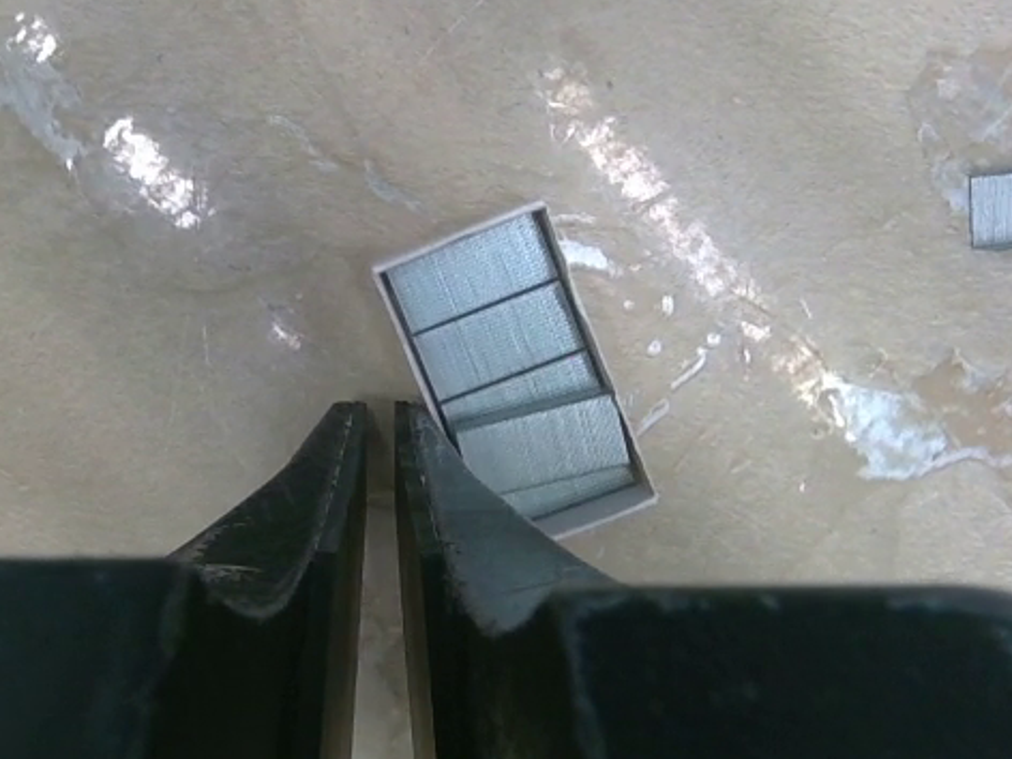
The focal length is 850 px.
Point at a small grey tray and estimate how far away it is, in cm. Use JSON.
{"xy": [489, 324], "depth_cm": 14.8}
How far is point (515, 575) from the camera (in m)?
0.076
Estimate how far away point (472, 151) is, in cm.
14.4
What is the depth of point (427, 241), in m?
0.147
